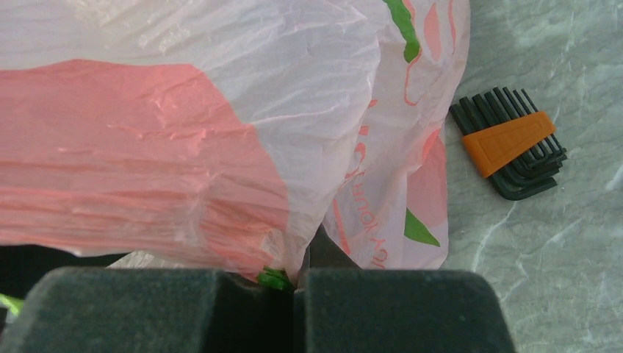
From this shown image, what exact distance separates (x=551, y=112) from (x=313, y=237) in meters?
0.196

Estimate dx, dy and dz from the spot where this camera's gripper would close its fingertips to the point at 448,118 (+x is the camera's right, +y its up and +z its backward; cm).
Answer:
(10.2, 6.0, -8.3)

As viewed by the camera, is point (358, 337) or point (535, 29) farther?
point (535, 29)

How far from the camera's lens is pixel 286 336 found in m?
0.061

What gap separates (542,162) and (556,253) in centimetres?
6.0

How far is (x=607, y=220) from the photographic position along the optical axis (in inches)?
7.63

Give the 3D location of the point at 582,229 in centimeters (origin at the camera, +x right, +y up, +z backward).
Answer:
(16.8, -3.4, -19.9)

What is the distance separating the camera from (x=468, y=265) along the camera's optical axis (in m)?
0.225

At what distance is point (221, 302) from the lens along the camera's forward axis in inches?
1.36

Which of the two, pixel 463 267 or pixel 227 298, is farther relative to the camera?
pixel 463 267

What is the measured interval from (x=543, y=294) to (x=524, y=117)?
0.116m

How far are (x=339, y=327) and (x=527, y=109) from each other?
0.230 metres

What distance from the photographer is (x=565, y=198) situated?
7.98 inches

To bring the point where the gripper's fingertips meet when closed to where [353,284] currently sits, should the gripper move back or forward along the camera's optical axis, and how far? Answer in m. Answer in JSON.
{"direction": "back", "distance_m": 0.117}

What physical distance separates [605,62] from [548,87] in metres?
0.032

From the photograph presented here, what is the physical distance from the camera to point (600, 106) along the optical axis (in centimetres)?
19.6

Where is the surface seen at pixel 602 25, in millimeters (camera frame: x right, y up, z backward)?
(178, 93, -197)

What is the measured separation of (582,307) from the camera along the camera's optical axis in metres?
0.198

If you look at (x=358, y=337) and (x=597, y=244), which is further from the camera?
(x=597, y=244)

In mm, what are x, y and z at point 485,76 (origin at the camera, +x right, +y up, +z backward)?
(119, 69, -222)

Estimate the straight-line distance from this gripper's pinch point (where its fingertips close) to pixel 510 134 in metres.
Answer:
0.150

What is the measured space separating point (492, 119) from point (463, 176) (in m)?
0.043

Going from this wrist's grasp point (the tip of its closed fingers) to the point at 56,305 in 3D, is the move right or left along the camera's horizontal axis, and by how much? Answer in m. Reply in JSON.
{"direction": "left", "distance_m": 0.020}

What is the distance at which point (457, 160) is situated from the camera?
0.752 feet

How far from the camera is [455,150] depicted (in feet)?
0.753
